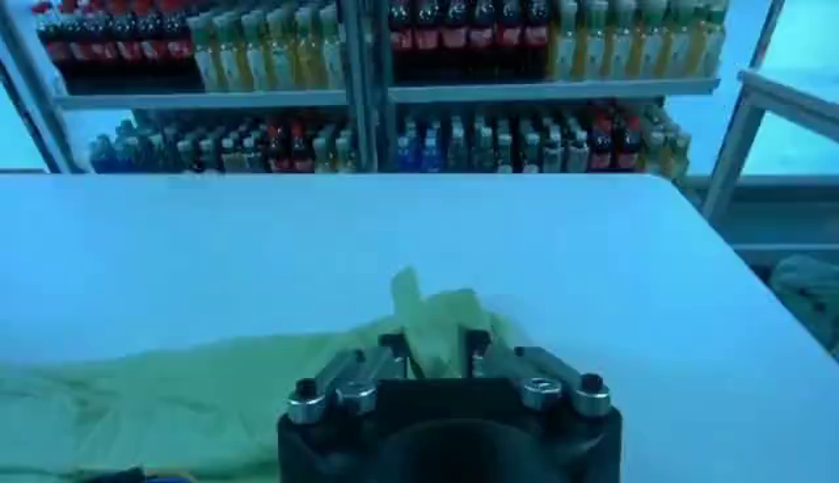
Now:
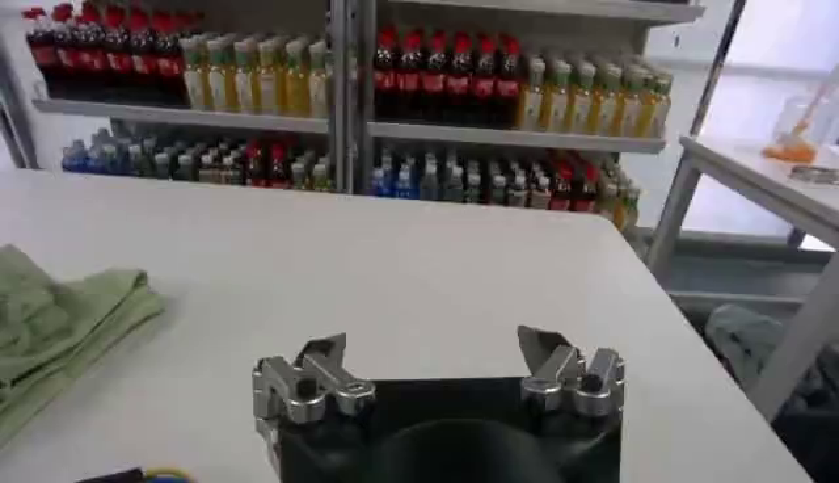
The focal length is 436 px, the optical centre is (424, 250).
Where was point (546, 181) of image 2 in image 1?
[583, 136]
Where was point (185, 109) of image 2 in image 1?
[201, 93]
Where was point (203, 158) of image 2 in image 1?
[224, 141]
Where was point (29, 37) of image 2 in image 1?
[40, 33]
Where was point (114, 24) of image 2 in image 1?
[121, 10]
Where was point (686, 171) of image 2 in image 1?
[746, 110]
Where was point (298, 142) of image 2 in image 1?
[317, 116]
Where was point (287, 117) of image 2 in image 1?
[304, 91]
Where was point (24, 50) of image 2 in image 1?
[39, 47]
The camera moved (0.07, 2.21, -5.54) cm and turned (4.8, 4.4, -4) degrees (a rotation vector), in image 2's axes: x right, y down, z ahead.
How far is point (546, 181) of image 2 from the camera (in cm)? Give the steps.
In image 1: (583, 136)
Lens distortion: small
With the camera's turn undone = (583, 136) rotated by (-4.8, -4.4, 4) degrees = (550, 186)
Parallax in y = 186 - 181 = 5 px, too small to triangulate
Depth by eye: about 135.4 cm
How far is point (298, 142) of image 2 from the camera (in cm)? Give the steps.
In image 1: (317, 116)
Lens distortion: small
With the camera's turn undone = (317, 116) rotated by (-4.8, -4.4, 4) degrees = (292, 144)
Parallax in x = 292 - 298 = -6 px, too small to triangulate
Depth by eye: about 149.3 cm
